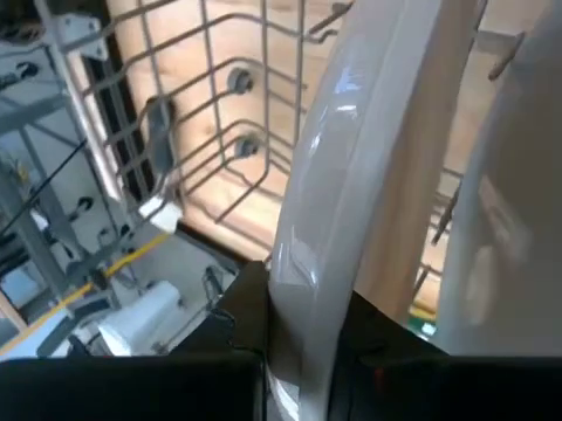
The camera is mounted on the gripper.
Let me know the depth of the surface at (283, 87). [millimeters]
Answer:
371 mm
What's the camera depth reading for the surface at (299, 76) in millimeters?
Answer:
351 mm
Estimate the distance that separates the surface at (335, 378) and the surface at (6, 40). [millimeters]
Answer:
485 mm
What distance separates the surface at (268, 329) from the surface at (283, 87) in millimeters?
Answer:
336 mm
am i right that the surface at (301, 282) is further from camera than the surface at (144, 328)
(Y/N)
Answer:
N
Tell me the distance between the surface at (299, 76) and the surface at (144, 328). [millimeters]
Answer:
2785 mm
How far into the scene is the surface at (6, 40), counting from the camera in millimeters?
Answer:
384 mm
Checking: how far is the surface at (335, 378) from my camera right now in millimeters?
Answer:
72 mm
